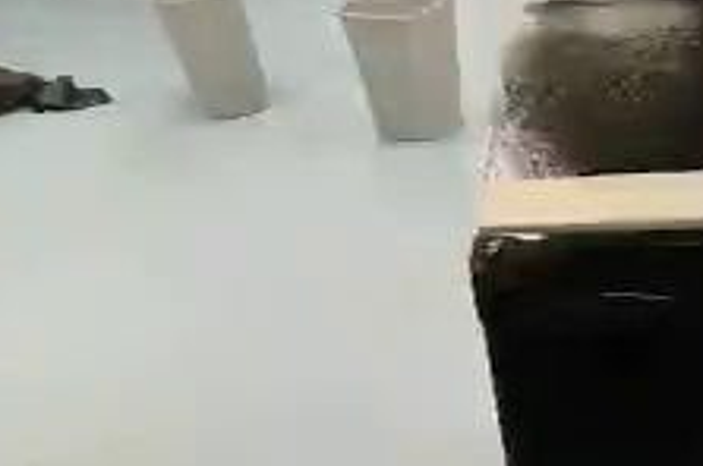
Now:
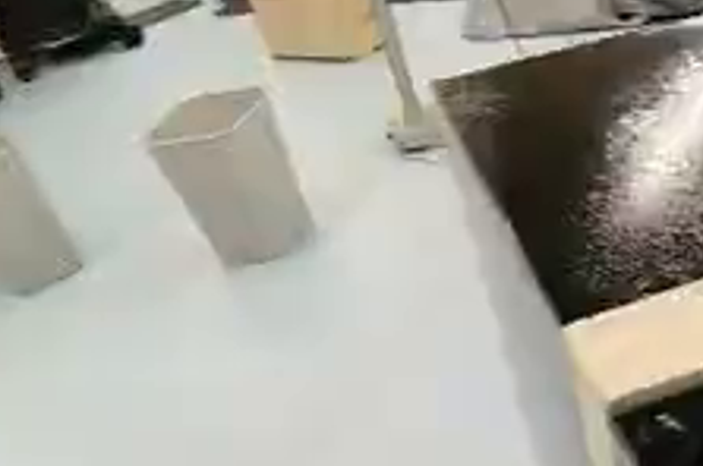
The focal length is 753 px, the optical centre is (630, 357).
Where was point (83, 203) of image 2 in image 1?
[282, 53]
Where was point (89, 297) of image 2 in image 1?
[267, 136]
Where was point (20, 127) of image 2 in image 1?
out of view
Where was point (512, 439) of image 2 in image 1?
hidden
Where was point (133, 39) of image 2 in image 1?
out of view
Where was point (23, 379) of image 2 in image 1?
[195, 187]
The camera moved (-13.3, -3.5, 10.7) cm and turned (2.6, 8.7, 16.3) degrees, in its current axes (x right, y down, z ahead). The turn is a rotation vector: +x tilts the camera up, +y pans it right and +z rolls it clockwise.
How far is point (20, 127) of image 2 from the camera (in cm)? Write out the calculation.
Same point in image 1: out of view, so can't triangulate
Depth ~ 321.7 cm
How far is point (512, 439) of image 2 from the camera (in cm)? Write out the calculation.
Same point in image 1: hidden, so can't triangulate
Depth ~ 137.5 cm
